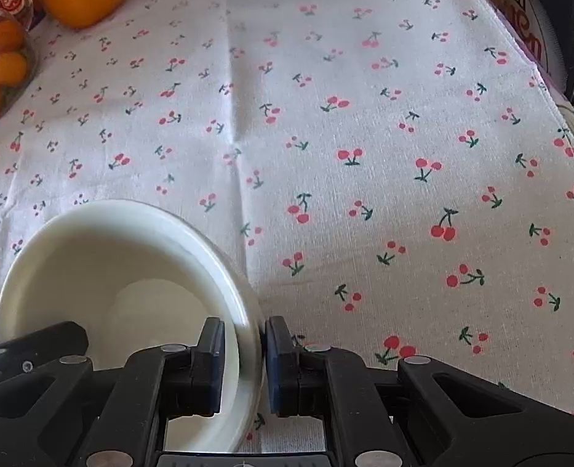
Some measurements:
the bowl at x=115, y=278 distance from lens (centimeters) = 16.6
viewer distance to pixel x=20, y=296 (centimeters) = 14.8
